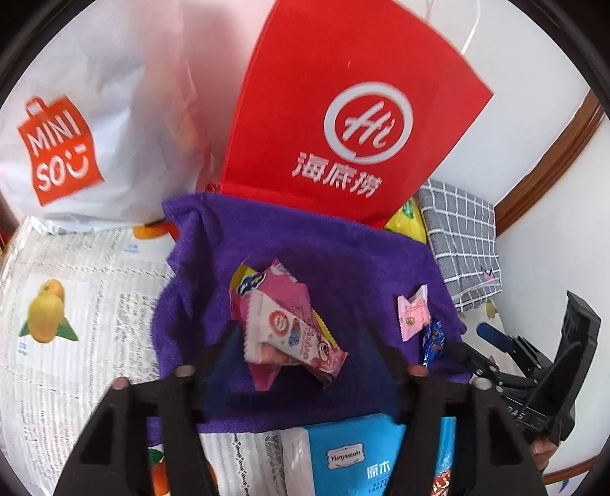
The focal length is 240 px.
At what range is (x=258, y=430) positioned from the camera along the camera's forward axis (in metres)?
0.129

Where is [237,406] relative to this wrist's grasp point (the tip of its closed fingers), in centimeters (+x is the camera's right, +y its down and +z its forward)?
(-4.8, 7.2, 1.9)

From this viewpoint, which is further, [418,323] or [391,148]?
[418,323]

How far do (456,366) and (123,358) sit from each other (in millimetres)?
361

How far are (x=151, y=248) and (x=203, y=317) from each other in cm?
9.1

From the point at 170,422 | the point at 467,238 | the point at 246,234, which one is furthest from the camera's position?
the point at 467,238

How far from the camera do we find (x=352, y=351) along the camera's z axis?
0.729 ft

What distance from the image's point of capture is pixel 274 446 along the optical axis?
14.9 cm

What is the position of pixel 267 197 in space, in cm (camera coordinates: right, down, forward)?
(-3.5, -7.1, 24.0)

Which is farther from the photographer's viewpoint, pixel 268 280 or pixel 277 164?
pixel 277 164

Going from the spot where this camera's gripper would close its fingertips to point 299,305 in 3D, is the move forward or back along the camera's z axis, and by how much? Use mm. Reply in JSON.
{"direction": "forward", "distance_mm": 30}

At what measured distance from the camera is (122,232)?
0.192m

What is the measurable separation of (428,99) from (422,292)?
0.765 ft

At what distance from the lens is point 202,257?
0.644 ft

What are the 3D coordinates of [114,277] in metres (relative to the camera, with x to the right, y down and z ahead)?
(-0.173, 0.012, 0.167)

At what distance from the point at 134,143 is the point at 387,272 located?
0.313m

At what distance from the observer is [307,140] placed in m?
0.186

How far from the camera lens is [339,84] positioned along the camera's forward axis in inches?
5.53

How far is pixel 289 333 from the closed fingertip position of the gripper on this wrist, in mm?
10

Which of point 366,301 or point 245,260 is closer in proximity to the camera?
point 245,260

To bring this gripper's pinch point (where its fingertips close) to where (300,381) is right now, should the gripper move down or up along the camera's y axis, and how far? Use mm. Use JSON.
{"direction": "down", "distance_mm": 66}

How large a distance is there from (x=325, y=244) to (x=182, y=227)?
0.531 feet

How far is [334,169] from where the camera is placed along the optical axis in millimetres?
217

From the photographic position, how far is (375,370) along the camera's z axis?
0.089 m

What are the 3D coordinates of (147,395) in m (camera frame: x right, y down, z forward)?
(-0.056, 0.048, 0.062)

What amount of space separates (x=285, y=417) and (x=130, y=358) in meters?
0.130

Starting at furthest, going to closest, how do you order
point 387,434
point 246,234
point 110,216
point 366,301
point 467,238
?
point 467,238 > point 366,301 > point 246,234 > point 110,216 > point 387,434
